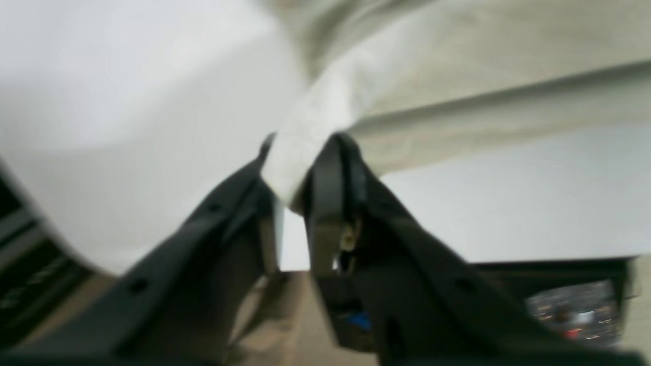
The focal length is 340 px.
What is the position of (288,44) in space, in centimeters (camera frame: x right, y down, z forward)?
(-1.6, -6.1, 14.4)

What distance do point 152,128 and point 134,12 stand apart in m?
0.061

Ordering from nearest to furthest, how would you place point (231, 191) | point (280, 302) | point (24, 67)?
1. point (231, 191)
2. point (24, 67)
3. point (280, 302)

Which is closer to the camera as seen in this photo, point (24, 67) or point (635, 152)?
point (635, 152)

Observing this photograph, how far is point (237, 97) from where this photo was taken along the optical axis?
0.539 feet

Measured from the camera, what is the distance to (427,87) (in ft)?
0.423

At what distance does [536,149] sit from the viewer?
0.454 feet

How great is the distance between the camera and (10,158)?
0.727 ft

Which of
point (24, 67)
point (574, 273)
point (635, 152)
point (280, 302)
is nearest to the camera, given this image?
point (635, 152)

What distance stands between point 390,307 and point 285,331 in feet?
2.899

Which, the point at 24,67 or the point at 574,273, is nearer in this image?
the point at 24,67

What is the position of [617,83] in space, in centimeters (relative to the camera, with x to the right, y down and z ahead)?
(10.0, -3.4, 11.9)

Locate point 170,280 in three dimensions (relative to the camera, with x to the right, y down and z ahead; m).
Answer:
(-0.029, 0.018, 0.061)

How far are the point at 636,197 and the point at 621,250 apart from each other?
0.086 feet

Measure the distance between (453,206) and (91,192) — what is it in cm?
23.2

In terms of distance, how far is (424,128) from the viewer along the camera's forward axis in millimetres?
139

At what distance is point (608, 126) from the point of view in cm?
12.7

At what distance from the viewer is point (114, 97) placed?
0.184 m

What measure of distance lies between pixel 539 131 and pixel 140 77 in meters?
0.189

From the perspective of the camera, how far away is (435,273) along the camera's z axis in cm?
6.5

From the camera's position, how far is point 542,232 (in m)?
0.157

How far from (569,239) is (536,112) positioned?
0.064 m

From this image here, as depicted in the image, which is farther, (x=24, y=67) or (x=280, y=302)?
(x=280, y=302)
